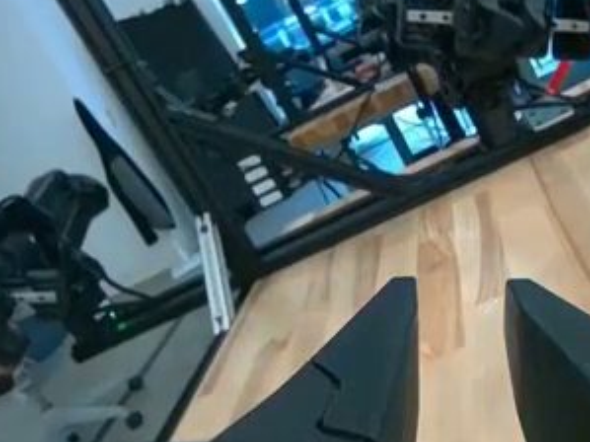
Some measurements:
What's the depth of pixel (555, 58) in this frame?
about 0.570 metres
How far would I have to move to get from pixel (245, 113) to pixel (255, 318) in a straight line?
about 1.601 metres
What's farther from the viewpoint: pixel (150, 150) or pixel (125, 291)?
pixel (125, 291)
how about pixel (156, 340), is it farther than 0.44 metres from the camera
yes
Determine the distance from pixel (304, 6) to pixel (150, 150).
about 3.899 metres
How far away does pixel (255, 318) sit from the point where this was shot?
about 0.726 metres
